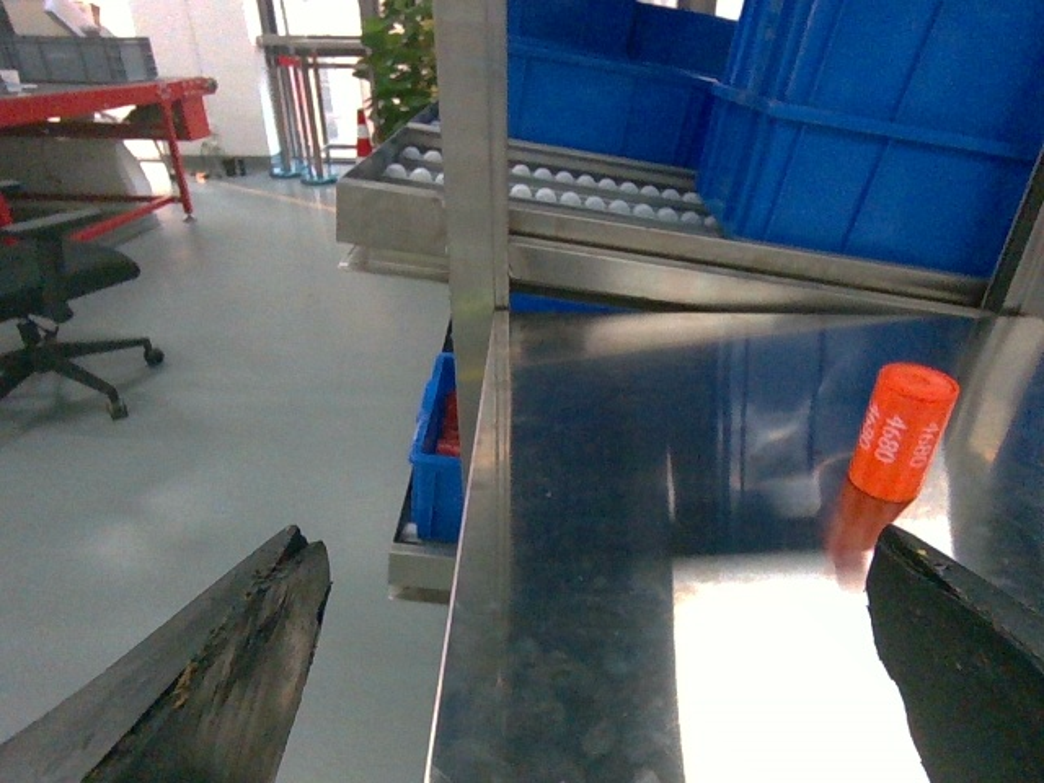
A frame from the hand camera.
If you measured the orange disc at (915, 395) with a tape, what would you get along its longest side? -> It measures roughly 9.4cm.
